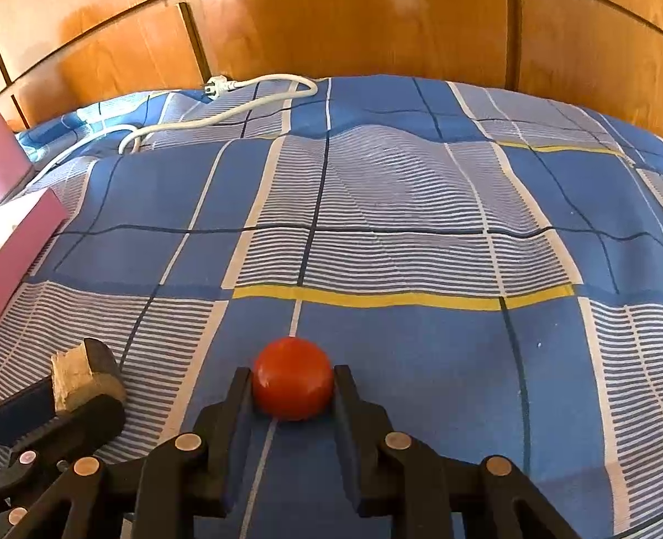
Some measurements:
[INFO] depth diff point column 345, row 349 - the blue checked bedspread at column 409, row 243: -0.039 metres.
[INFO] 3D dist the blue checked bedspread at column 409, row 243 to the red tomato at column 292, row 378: 0.095 metres.
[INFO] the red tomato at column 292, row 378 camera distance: 0.103 metres.
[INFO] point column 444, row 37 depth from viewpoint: 0.315 metres.
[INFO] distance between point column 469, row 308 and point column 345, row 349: 0.057 metres.
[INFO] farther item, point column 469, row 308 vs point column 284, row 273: Point column 284, row 273.
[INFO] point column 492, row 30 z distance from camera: 0.295 metres.
